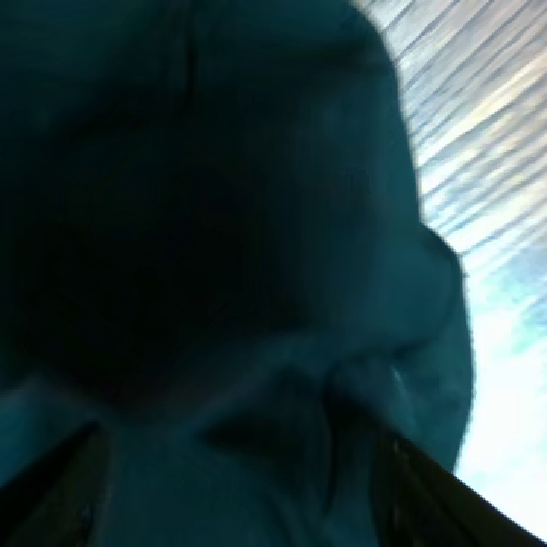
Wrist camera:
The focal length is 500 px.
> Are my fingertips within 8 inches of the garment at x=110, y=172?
yes
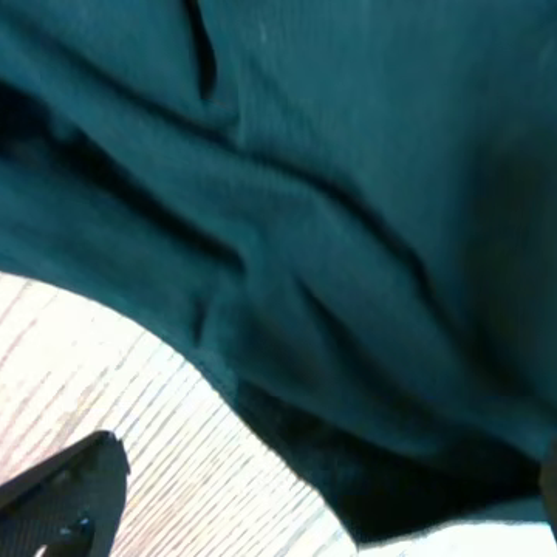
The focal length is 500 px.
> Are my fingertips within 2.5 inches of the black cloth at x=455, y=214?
no
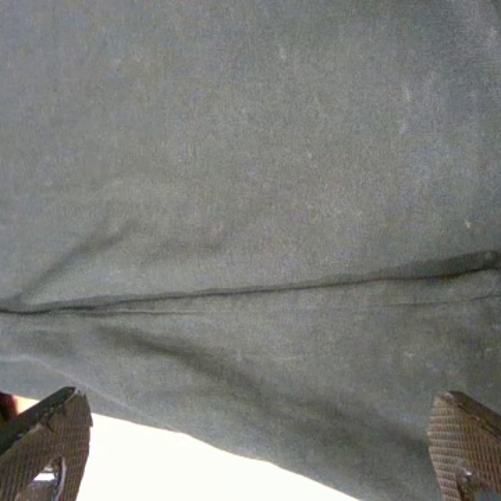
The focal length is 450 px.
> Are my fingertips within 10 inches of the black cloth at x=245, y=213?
yes
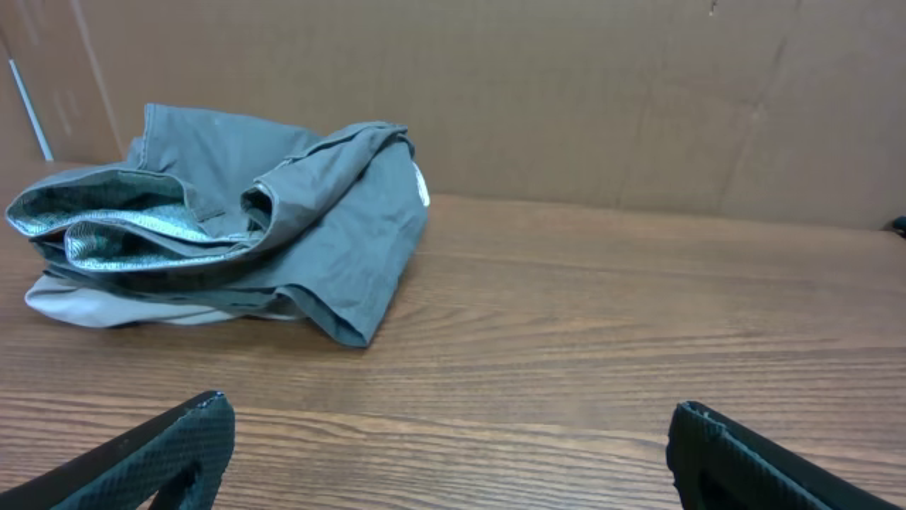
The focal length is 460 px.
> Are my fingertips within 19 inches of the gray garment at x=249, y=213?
yes
